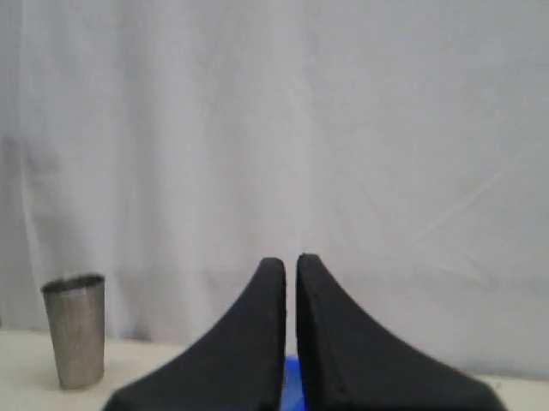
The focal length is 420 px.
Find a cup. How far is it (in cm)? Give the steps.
Pixel: (77, 342)
Edge pixels: (71, 277), (91, 385)
Size in the image = sqrt((91 - 71)^2 + (385 - 277)^2) = 110 px
Real size: about 17.4 cm
Distance = focal length * real size / size in the image = 420 * 17.4 / 110 = 66.4 cm
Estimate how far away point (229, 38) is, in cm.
69.5
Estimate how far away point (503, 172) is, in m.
0.608
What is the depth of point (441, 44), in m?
0.607
